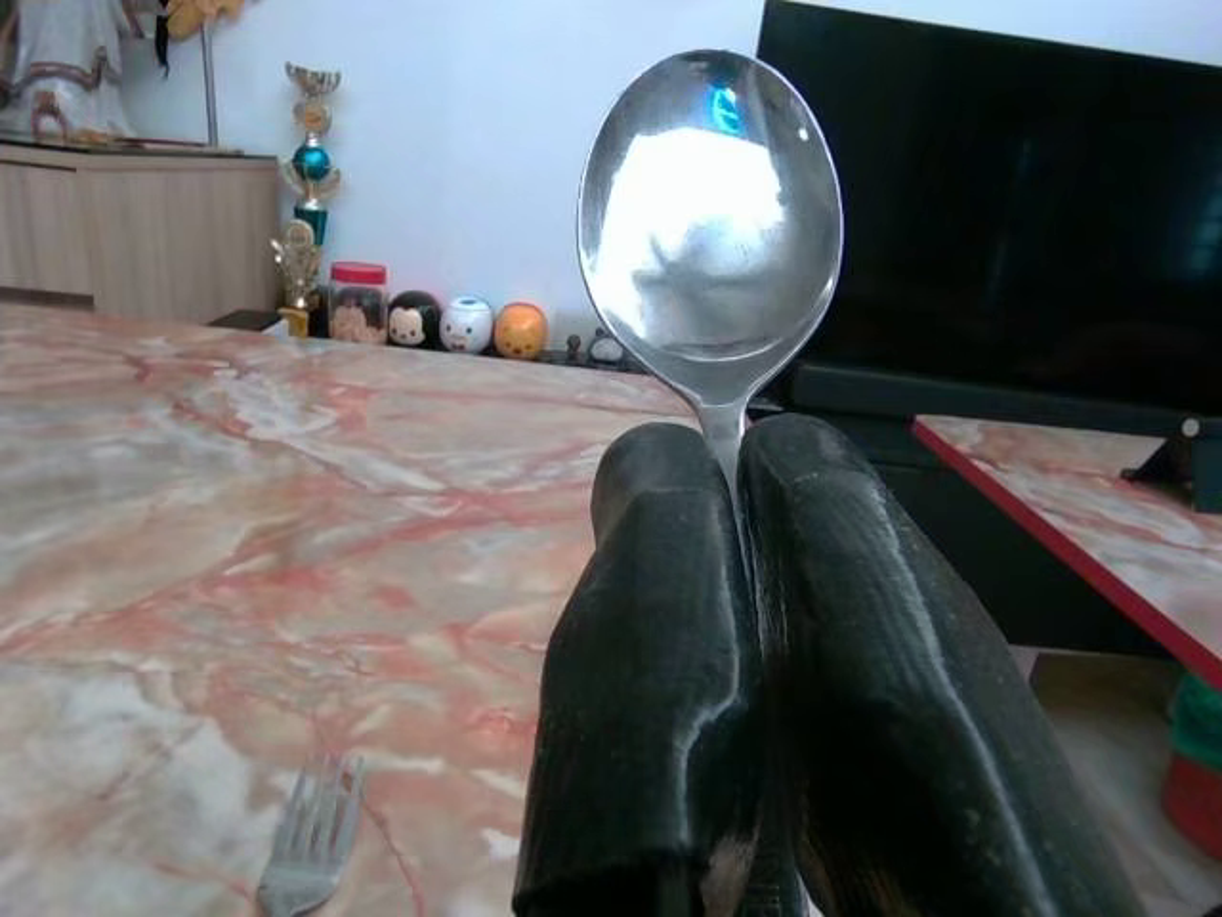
Q: Teleop here, how wide is the spoon so I can set the jaws, in centimeters? A rough figure will do.
A: 4
